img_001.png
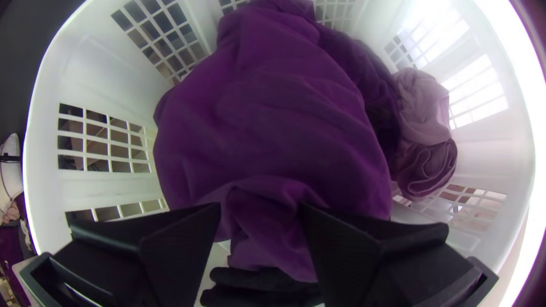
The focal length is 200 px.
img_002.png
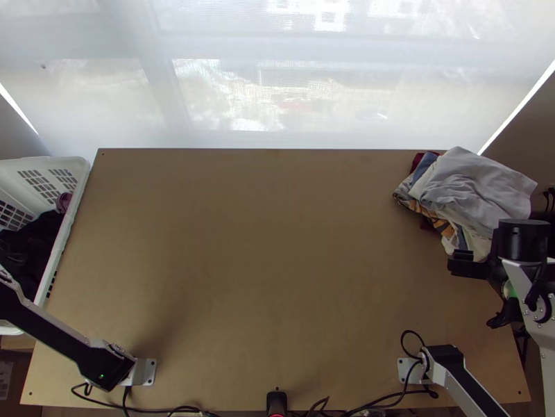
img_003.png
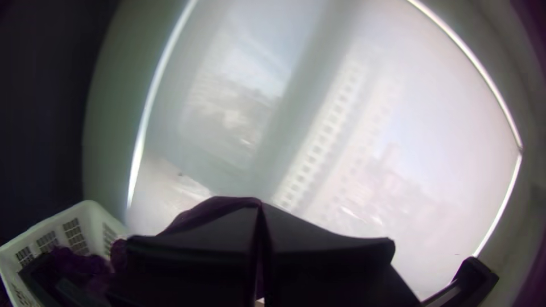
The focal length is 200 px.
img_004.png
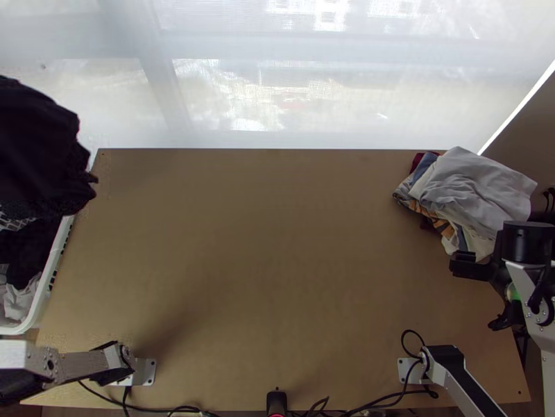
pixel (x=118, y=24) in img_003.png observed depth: 0.613 m.
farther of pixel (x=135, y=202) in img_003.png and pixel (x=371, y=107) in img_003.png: Pixel (x=135, y=202) in img_003.png.
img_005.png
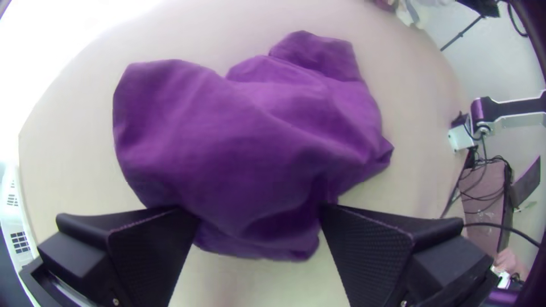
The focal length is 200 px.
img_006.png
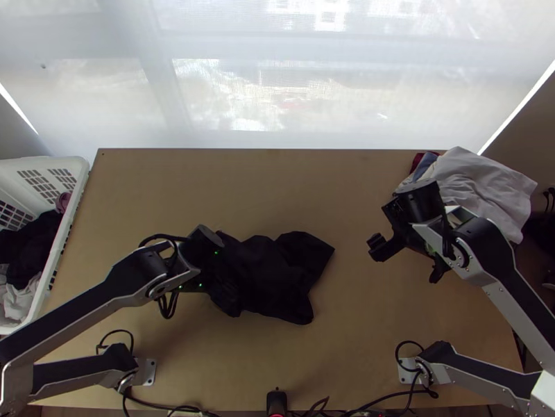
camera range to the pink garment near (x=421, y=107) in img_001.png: 0.199 m.
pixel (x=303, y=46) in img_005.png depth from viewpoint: 0.224 m.
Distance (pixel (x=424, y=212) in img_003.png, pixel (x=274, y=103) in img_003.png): 0.788 m.
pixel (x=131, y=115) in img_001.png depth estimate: 0.247 m.
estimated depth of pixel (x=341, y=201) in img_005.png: 0.247 m.
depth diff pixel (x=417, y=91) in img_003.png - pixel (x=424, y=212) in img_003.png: -0.095 m.
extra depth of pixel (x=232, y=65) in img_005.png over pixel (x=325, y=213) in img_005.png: 0.169 m.
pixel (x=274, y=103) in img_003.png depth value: 0.611 m.
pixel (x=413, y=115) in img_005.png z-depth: 0.285 m.
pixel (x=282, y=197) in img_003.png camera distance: 0.680 m.
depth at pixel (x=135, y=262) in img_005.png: 0.048 m.
